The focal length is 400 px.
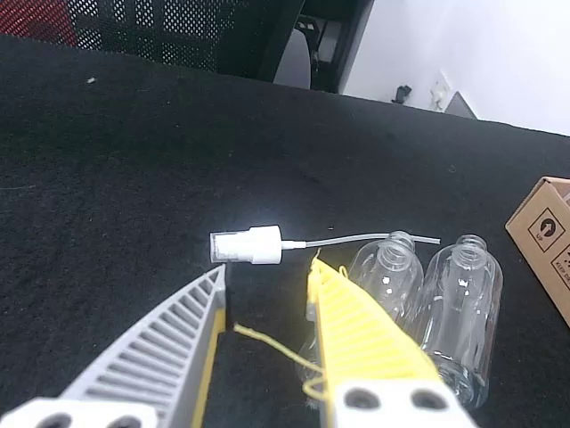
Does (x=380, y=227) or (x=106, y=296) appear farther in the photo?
(x=380, y=227)

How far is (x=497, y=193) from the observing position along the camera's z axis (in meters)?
0.369

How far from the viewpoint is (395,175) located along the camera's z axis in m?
0.357

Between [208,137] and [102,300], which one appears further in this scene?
[208,137]

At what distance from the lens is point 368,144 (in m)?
0.383

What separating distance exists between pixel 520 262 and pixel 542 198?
0.051 meters

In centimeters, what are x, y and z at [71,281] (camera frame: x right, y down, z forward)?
(-11.1, 3.9, 22.1)

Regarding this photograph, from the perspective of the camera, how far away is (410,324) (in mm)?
212

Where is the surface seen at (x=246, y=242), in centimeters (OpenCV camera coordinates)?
(-1.8, 2.1, 24.9)

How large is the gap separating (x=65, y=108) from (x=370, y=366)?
1.059ft

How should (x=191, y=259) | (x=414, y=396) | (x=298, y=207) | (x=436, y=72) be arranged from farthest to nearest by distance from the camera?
(x=436, y=72) → (x=298, y=207) → (x=191, y=259) → (x=414, y=396)

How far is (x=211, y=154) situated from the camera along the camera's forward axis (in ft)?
1.055

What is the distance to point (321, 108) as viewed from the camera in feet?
1.353

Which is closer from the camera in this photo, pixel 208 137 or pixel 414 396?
pixel 414 396

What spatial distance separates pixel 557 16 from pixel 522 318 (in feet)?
4.015

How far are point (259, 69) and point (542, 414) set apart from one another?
1.411ft

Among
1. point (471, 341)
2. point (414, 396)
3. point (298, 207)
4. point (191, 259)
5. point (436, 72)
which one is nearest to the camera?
point (414, 396)

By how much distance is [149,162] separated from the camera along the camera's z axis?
0.984 feet

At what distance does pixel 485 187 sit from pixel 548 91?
0.998 m

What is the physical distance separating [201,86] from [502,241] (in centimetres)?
29.8

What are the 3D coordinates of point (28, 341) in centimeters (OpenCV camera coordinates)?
(-11.8, 6.4, 19.4)

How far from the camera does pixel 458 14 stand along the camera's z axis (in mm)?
1594

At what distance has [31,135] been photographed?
0.297m
